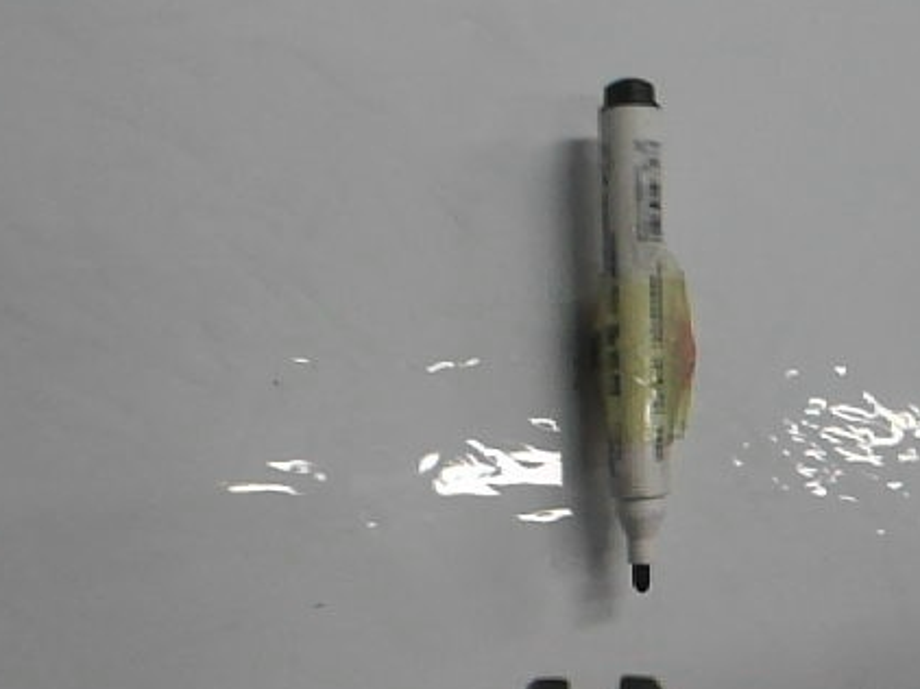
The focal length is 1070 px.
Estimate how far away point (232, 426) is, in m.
0.258
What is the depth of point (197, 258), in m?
0.254
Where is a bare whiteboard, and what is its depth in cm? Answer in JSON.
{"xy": [256, 528], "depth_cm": 26.1}
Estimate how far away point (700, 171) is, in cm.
29.6
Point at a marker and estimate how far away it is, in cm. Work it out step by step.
Pixel: (644, 319)
Edges: (646, 81), (646, 589)
Apparent span = 589 - 81 = 508 px
Actual span ≈ 13.4 cm
Distance = focal length · actual span / apparent span = 1070 · 13.4 / 508 = 28.2 cm
